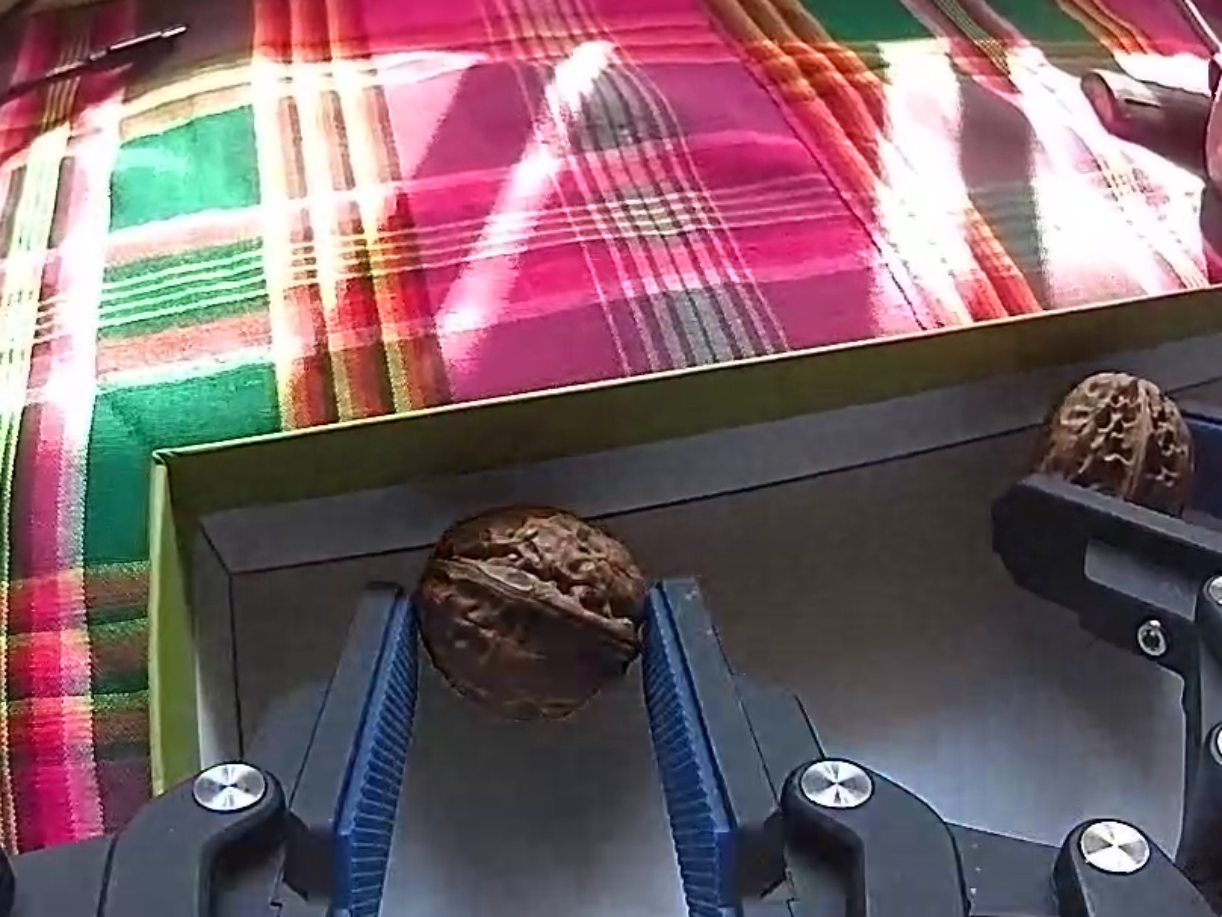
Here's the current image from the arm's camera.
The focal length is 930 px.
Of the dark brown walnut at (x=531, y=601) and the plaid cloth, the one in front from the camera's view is the dark brown walnut.
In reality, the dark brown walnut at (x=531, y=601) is 2.9 centimeters wide.
